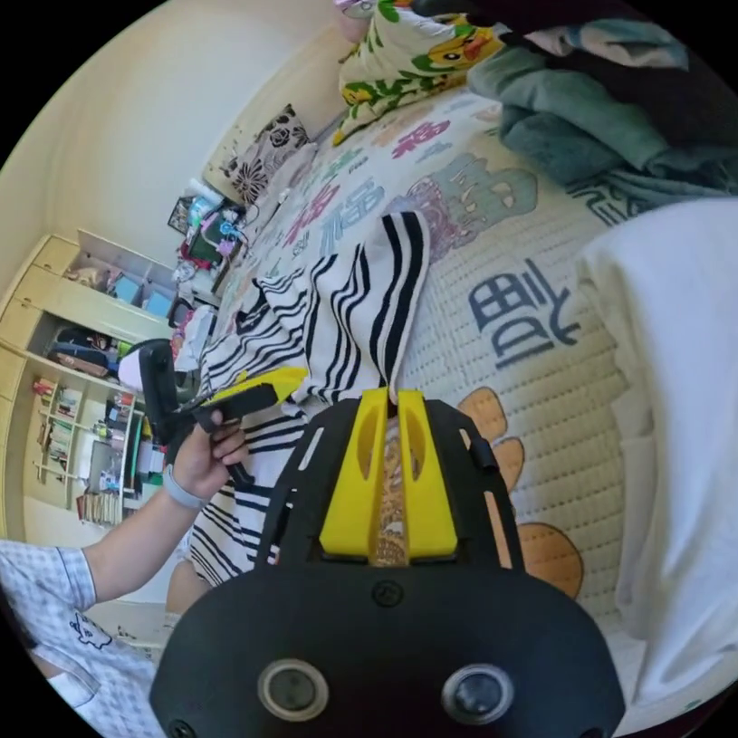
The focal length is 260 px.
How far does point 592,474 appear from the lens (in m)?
0.086

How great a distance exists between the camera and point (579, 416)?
10.0cm

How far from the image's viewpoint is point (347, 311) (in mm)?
246

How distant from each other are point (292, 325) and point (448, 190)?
9.75 inches

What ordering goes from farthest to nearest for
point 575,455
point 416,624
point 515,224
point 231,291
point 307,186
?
point 231,291 > point 307,186 > point 515,224 > point 575,455 > point 416,624

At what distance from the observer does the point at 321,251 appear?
38.7 cm

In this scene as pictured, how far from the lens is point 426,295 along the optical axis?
7.86 inches

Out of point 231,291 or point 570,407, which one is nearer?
point 570,407

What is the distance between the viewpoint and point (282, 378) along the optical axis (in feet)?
0.809

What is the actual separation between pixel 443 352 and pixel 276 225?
914mm

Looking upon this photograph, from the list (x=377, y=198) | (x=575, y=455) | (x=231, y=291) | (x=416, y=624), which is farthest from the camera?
(x=231, y=291)

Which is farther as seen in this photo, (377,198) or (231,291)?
(231,291)

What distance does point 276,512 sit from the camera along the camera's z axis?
0.066 metres

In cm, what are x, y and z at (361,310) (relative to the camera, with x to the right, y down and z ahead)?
(-0.7, -5.4, 23.3)

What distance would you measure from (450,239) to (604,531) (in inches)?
9.23

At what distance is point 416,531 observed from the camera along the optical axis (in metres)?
0.057

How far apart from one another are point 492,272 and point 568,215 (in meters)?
0.080

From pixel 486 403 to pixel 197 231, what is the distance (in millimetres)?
2184

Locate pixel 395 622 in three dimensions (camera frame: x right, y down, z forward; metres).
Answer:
(0.004, 0.048, 0.034)

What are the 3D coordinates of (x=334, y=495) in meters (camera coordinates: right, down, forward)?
(-0.011, 0.037, 0.069)

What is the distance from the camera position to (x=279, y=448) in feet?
0.896

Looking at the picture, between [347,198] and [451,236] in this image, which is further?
[347,198]

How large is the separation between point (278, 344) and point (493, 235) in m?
0.296
